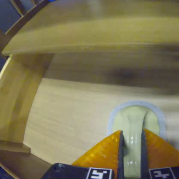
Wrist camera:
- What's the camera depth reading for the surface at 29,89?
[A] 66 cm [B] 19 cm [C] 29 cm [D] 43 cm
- [C] 29 cm
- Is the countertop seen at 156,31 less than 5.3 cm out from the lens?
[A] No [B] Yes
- [A] No
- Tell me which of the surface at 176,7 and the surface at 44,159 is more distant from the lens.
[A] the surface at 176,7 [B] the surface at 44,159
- [B] the surface at 44,159
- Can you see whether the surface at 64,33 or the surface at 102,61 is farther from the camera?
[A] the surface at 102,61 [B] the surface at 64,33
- [A] the surface at 102,61
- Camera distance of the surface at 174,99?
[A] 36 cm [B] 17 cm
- [B] 17 cm
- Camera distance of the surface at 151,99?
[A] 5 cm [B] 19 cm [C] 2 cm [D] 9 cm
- [B] 19 cm
